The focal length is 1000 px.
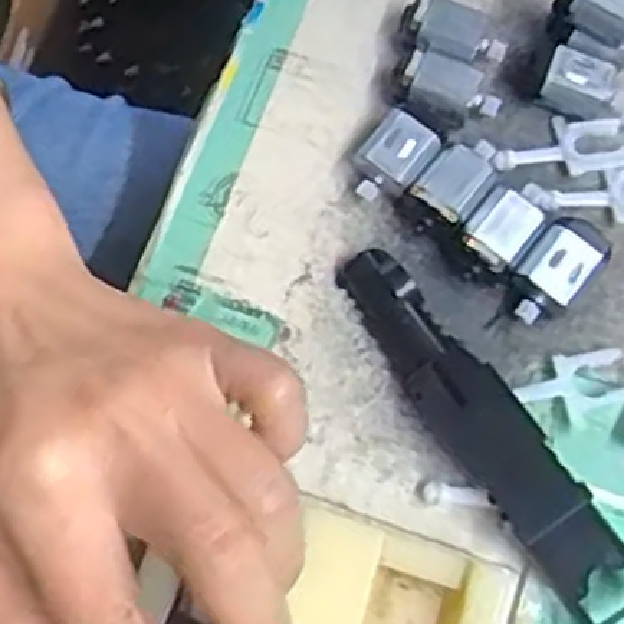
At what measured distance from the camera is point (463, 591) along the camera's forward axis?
25.8 cm

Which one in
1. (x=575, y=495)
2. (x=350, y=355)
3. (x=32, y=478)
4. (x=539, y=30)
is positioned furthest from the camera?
(x=539, y=30)

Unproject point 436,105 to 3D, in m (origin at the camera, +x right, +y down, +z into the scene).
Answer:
(0.039, -0.064, 0.309)

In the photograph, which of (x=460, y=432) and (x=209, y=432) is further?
(x=460, y=432)

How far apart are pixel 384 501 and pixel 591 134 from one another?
13.2cm

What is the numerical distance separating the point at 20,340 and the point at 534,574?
148 millimetres

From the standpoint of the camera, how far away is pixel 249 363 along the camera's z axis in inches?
9.19

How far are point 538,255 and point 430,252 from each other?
1.30 inches

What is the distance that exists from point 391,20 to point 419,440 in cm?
13.8

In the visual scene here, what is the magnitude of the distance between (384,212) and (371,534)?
9.9 centimetres

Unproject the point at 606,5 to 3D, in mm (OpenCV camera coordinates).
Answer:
(89, -93, 299)

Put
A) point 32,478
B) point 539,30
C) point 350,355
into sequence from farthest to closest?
1. point 539,30
2. point 350,355
3. point 32,478

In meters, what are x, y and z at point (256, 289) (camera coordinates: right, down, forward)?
(-0.017, -0.007, 0.301)

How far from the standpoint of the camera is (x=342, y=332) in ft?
0.98

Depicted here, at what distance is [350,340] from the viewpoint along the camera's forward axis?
29.7 centimetres

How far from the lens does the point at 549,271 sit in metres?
0.29

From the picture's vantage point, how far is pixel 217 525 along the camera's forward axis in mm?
203

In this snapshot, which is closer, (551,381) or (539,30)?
(551,381)

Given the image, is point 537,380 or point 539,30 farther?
point 539,30

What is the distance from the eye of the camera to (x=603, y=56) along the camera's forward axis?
12.31 inches

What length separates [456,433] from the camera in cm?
28.0

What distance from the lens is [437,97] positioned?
1.012 ft

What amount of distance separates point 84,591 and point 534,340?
0.15 metres
